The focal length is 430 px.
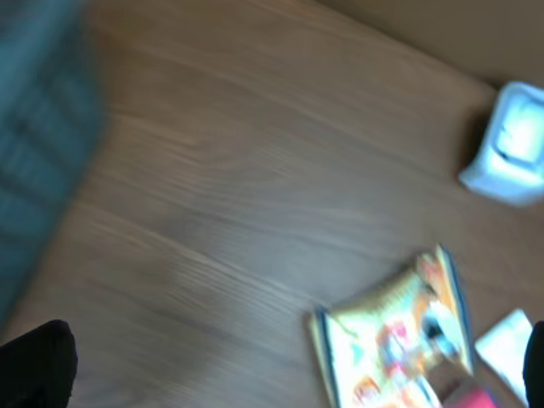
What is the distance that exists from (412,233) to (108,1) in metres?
0.483

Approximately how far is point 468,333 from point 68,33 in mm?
484

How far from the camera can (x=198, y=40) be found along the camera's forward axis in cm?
54.9

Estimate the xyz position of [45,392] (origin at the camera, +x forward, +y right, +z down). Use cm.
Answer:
(8.8, -4.5, 3.8)

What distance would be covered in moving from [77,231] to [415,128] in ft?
1.436

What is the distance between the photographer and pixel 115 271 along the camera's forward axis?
48.2 centimetres

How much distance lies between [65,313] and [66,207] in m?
0.114

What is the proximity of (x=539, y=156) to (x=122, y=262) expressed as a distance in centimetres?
50.9

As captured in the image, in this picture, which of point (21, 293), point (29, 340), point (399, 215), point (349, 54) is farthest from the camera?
point (349, 54)

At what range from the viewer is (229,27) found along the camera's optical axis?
0.559m

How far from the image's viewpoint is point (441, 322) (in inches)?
18.49

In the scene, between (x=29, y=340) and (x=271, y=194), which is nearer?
(x=29, y=340)

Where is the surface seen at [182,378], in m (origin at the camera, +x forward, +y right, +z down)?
(0.471, -0.096, 0.188)

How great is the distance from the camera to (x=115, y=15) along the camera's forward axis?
21.25 inches

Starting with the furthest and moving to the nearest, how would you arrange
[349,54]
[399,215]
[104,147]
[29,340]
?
[349,54] > [399,215] > [104,147] > [29,340]

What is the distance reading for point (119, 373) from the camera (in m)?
0.463

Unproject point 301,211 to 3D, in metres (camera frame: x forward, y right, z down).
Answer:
(0.525, 0.037, 0.009)

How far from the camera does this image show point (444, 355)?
513mm

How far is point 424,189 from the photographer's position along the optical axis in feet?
1.816

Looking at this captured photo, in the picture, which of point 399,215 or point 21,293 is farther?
point 399,215

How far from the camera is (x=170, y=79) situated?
53.4 centimetres

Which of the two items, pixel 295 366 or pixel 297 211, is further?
pixel 297 211

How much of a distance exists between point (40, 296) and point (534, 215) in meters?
0.618
